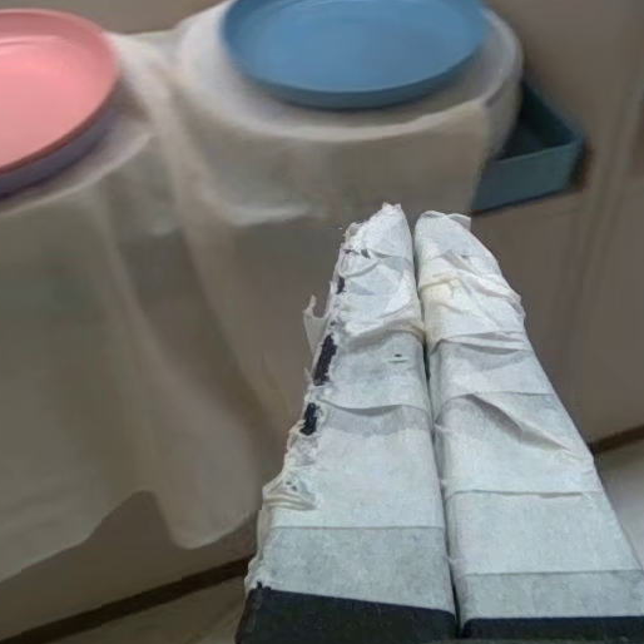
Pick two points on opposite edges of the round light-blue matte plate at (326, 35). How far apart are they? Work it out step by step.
True size ≈ 19.6 cm
Edges: (222, 35), (485, 35)
Size in the image = 485 - 222 = 263 px
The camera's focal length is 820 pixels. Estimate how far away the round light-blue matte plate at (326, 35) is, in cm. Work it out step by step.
Depth = focal length · true size / size in the image = 820 · 19.6 / 263 = 61.1 cm
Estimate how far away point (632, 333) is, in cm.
76.3
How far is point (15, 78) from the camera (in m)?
0.567
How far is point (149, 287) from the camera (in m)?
0.521
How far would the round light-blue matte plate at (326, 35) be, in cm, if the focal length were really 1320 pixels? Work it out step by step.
Depth = focal length · true size / size in the image = 1320 · 19.6 / 263 = 98.4 cm
